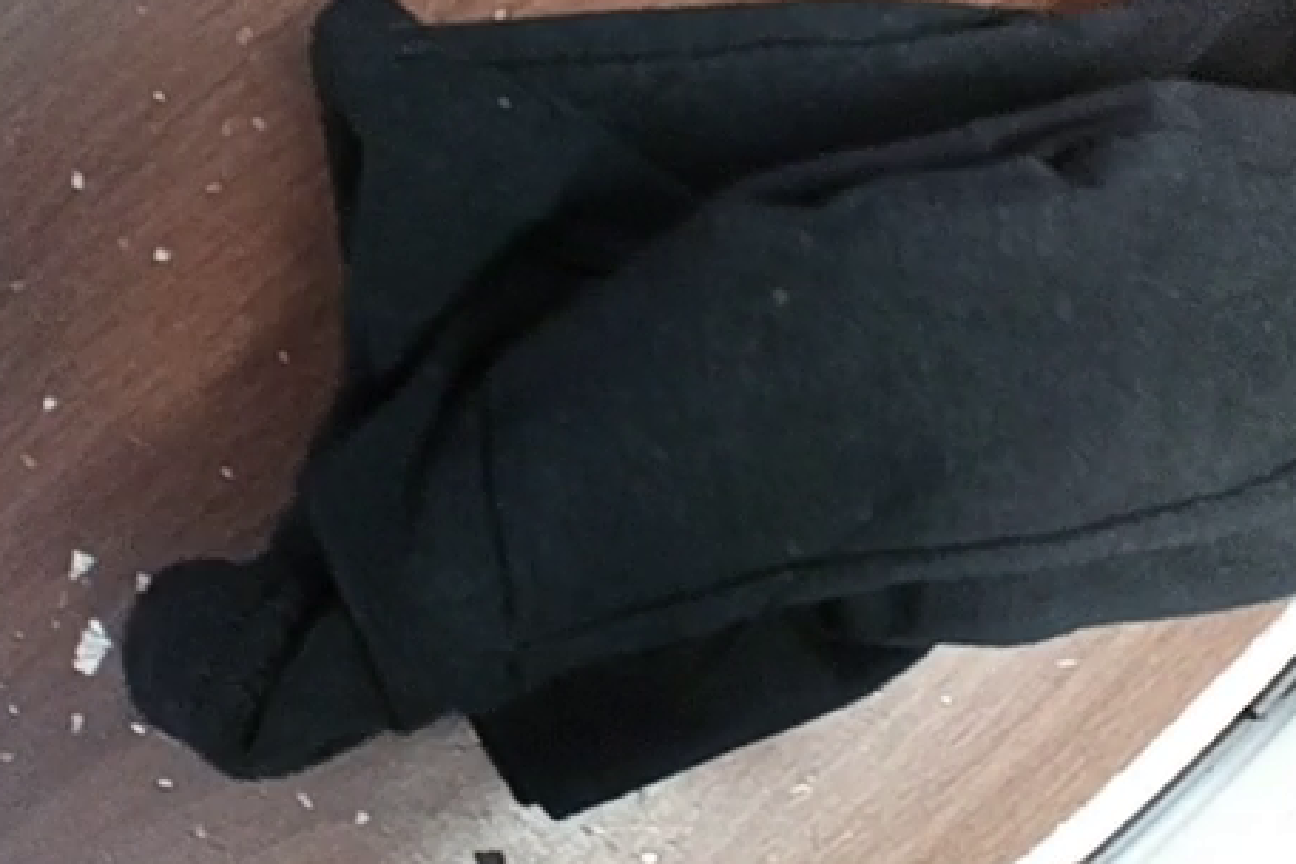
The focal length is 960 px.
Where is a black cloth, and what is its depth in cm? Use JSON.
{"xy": [802, 345], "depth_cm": 11.4}
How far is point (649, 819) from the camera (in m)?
0.146
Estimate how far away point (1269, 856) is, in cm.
17.5
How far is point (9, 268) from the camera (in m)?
0.117
